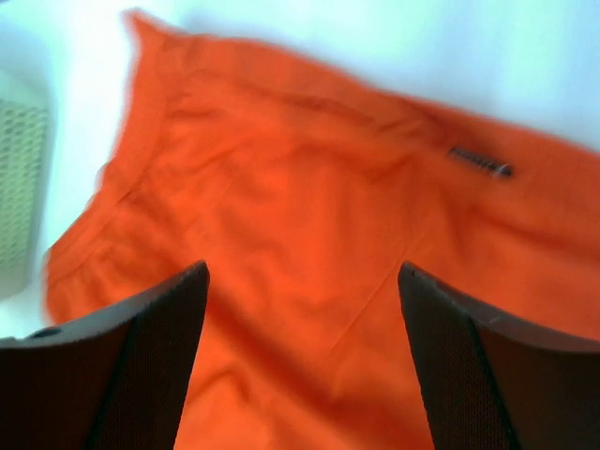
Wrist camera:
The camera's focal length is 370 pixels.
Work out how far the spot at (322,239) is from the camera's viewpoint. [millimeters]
The depth is 290 millimeters.
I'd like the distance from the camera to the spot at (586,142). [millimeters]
218 millimeters.
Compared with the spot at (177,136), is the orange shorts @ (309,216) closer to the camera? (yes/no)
Yes
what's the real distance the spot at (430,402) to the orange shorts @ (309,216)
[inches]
About 7.7 inches apart.
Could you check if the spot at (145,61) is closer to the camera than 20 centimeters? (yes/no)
No
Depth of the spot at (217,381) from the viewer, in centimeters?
I'd say 33.6 centimeters.
